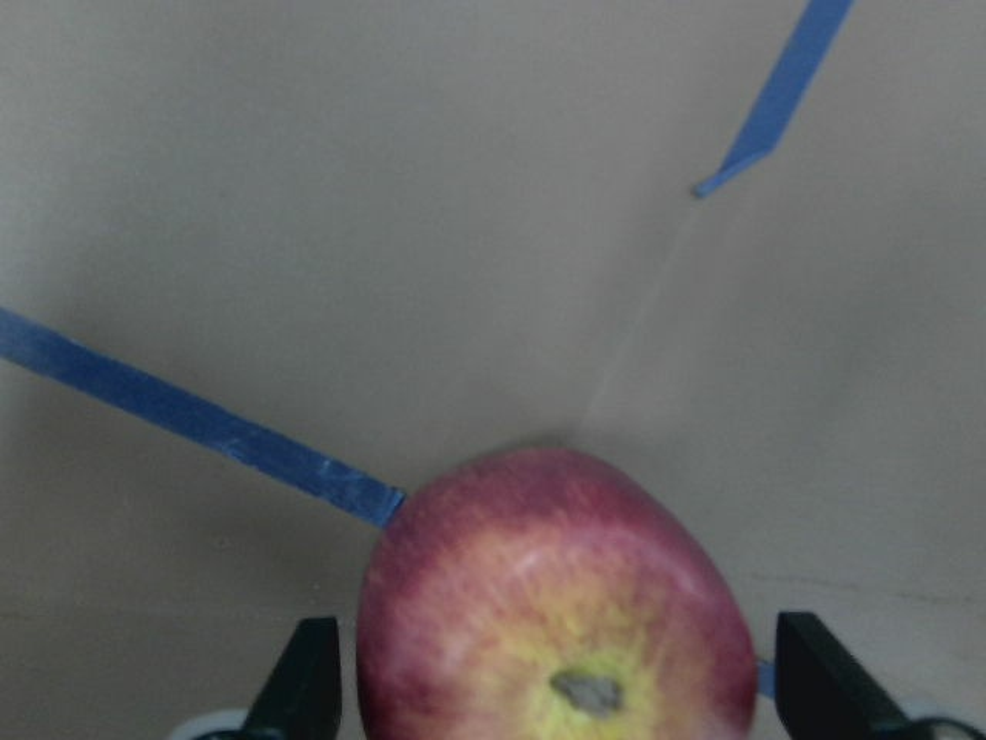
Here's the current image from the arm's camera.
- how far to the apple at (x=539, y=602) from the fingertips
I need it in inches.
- 1.9in
